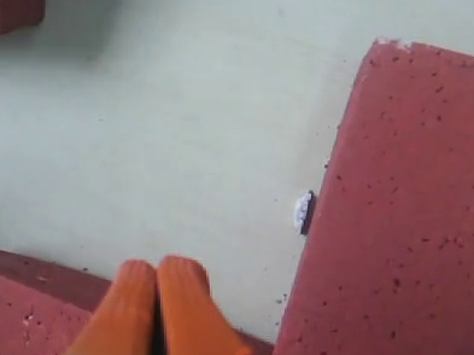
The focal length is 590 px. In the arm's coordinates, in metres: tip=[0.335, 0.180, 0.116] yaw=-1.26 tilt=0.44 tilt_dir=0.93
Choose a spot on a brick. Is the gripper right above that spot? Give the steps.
Brick: at (414, 332)
Going straight down, the gripper lands at: (237, 222)
Offset right in the image: about 0.060 m
Offset up in the image: about -0.025 m
Image right, in the arm's axes = (cos(yaw), sin(yaw)) = (cos(-1.26), sin(-1.26)) = (0.306, -0.952)
Image up, in the arm's axes = (-sin(yaw), cos(yaw)) = (0.952, 0.306)
Move = offset right * image right + offset up * image up = 0.060 * (0.306, -0.952) + (-0.025) * (0.952, 0.306) = (-0.005, -0.065) m
New position = tip + move = (0.335, 0.180) + (-0.005, -0.065) = (0.330, 0.115) m
Distance to move = sqrt((-0.005)^2 + (-0.065)^2) = 0.065 m
Lined up (within 0.02 m)? 0.065 >= 0.02, so no
